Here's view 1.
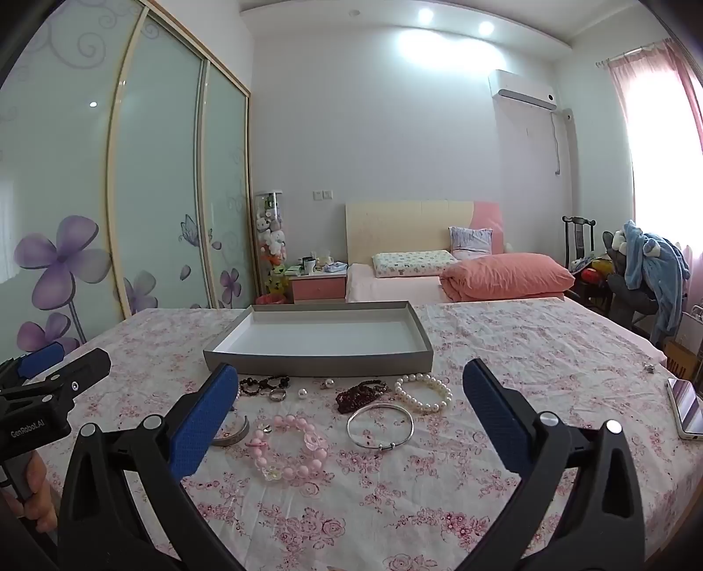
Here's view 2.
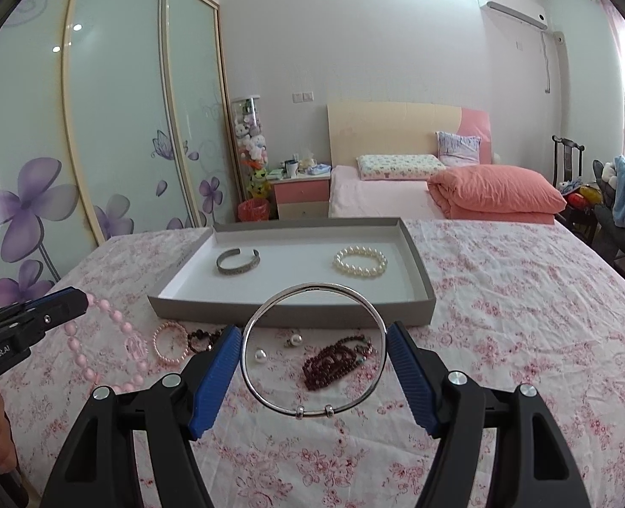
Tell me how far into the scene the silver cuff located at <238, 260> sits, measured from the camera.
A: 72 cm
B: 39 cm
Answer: B
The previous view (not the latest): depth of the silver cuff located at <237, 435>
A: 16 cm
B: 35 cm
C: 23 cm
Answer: C
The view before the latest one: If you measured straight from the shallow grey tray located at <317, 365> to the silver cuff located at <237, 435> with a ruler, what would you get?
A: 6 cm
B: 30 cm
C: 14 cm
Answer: C
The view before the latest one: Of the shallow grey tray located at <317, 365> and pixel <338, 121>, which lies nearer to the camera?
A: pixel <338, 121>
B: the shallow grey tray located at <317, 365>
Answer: B
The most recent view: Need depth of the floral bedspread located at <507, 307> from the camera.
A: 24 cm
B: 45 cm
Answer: A
